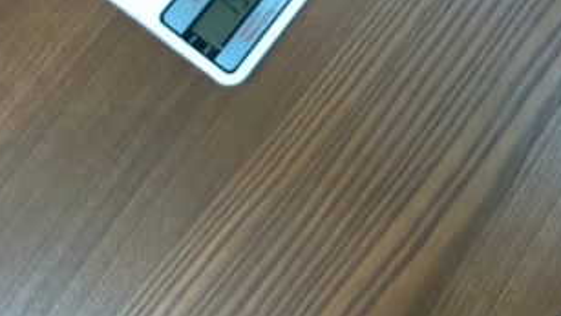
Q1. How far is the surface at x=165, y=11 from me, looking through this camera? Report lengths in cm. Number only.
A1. 35

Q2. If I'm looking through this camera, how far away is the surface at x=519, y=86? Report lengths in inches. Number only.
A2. 15

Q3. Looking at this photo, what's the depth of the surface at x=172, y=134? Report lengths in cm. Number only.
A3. 36

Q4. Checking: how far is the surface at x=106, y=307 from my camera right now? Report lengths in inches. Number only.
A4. 14

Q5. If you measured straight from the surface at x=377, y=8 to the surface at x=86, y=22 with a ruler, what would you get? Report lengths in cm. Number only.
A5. 18

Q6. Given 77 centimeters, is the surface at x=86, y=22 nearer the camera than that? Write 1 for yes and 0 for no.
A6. 1

